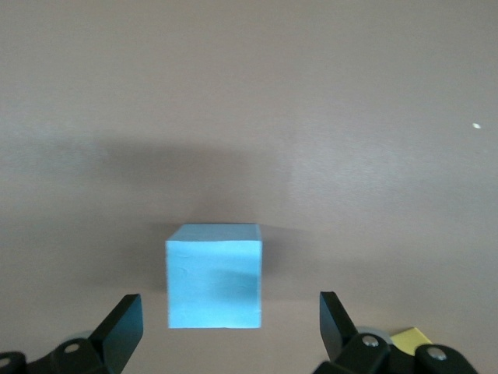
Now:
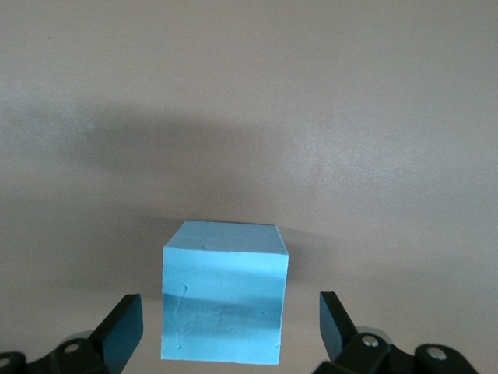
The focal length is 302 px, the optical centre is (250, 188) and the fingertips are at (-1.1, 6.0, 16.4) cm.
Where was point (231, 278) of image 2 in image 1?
[219, 261]
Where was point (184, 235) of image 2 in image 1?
[182, 233]
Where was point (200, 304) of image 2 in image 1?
[196, 283]
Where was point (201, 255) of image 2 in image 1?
[196, 245]
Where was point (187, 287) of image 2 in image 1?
[186, 271]
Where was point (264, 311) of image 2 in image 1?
[245, 285]
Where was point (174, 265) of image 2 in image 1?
[175, 253]
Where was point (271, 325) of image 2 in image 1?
[251, 296]
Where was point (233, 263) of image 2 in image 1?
[219, 250]
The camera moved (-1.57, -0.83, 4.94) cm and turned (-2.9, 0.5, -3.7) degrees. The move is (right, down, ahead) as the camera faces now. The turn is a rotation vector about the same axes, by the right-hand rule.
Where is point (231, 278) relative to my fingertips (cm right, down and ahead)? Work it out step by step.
Match in image 1: (219, 261)
Lens distortion: small
Without the rotation = (219, 261) rotated by (2.9, -0.5, 3.7) degrees = (213, 243)
Disparity in y = 243 − 278 = -35 px
Pixels from centre = 243 − 188 = 55 px
Depth = (focal length × move down − pixels from centre × move ahead) / disparity = (302 × (-0.83) − 55 × 4.94) / (-35) = (-250.66 − 271.7) / (-35) = -522.36 / (-35) = 14.9 cm
Right of the camera = (x − centre x) × depth / focal length = (231 − 250) × 14.9 / 302 = -0.9 cm
Down from the camera = (y − centre y) × depth / focal length = (278 − 188) × 14.9 / 302 = 4.4 cm
From the fingertips = (right, down, depth) − fingertips = (-0.9, 4.4, 14.9) − (-1.1, 6.0, 16.4) = (0.2, -1.6, -1.5) cm
Between the fingers? maybe
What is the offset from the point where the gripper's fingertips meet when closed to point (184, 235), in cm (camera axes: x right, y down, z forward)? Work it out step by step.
Match in image 1: (182, 233)
Lens distortion: small
Without the rotation = (182, 233) rotated by (2.9, -0.5, 3.7) degrees = (177, 213)
Disparity in y = 213 − 235 = -22 px
Pixels from centre = 213 − 188 = 25 px
Depth = (focal length × move down − pixels from centre × move ahead) / disparity = (302 × (-0.83) − 25 × 4.94) / (-22) = (-250.66 − 123.5) / (-22) = -374.16 / (-22) = 17.0 cm
Right of the camera = (x − centre x) × depth / focal length = (184 − 250) × 17.0 / 302 = -3.7 cm
Down from the camera = (y − centre y) × depth / focal length = (235 − 188) × 17.0 / 302 = 2.6 cm
From the fingertips = (right, down, depth) − fingertips = (-3.7, 2.6, 17.0) − (-1.1, 6.0, 16.4) = (-2.6, -3.4, 0.6) cm
Between the fingers? no
